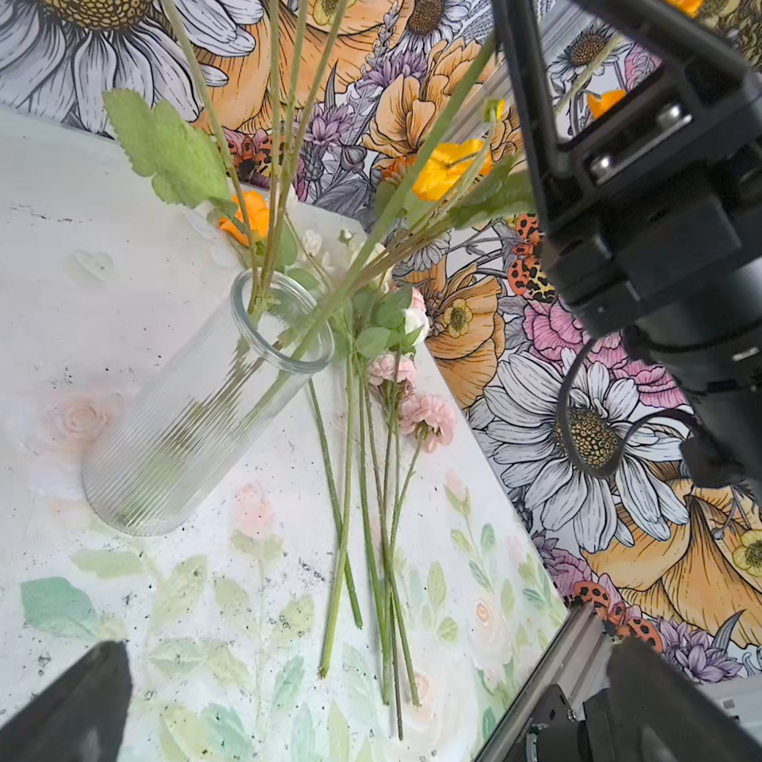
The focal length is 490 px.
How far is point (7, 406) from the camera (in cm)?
34.6
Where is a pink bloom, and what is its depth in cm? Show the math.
Location: (425, 413)
Edge pixels: (400, 417), (454, 428)
Size in pixels = sqrt((454 - 400)^2 + (428 - 417)^2) = 55 px
True size: about 7.1 cm
Depth = focal length * true size / size in pixels = 490 * 7.1 / 55 = 63.3 cm
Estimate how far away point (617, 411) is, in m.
0.747
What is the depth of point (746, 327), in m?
0.165
